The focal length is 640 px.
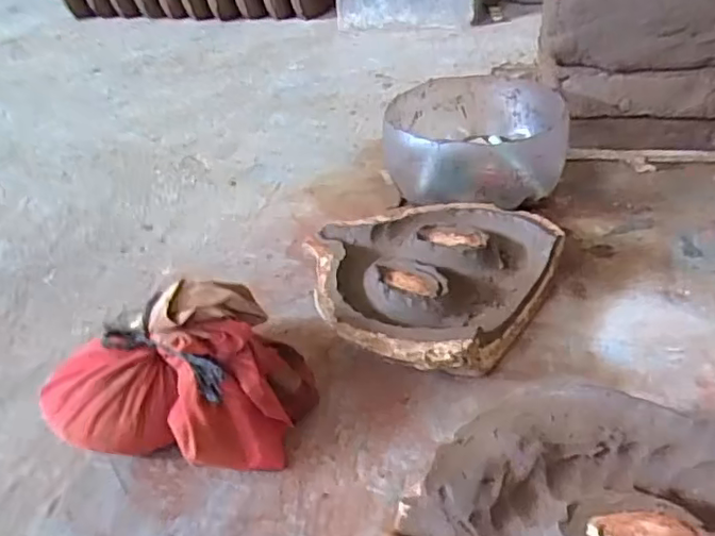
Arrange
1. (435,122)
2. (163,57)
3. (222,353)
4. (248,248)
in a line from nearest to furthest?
(222,353) < (248,248) < (435,122) < (163,57)

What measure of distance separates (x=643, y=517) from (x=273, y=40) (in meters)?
1.433

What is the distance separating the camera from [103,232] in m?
0.897

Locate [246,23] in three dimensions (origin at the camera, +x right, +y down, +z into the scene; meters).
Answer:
(-0.301, -0.661, 1.721)

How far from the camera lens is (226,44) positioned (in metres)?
1.646

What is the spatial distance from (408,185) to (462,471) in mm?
455

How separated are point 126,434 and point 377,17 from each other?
4.426 ft

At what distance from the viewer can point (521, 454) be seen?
0.463 meters

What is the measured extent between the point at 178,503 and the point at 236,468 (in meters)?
0.054

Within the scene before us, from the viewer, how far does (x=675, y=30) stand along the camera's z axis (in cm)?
79.2

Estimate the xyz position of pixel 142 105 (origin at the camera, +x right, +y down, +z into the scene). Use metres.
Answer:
(-0.435, -0.328, 1.285)

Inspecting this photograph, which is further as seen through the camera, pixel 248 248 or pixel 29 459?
pixel 248 248

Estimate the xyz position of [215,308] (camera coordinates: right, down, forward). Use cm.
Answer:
(-12.0, 3.5, 53.7)

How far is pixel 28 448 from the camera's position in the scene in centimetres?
59.1

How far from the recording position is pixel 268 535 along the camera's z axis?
50.4cm

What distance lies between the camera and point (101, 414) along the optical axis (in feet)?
1.763

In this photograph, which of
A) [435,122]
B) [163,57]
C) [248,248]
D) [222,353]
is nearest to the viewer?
[222,353]

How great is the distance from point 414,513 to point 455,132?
63.1 cm

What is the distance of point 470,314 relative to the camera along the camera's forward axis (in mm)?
630

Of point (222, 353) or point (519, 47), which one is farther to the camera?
point (519, 47)

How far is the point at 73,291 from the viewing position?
0.787m

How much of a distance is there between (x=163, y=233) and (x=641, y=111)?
2.215 feet

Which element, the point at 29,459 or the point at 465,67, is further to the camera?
the point at 465,67
